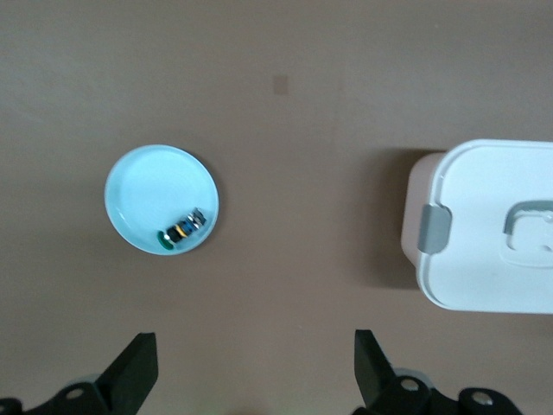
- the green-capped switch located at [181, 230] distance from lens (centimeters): 55.9
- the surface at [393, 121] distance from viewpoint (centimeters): 56.4
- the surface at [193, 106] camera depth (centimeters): 54.8
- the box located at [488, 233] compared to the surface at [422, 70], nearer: box located at [488, 233]
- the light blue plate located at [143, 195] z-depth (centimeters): 57.5
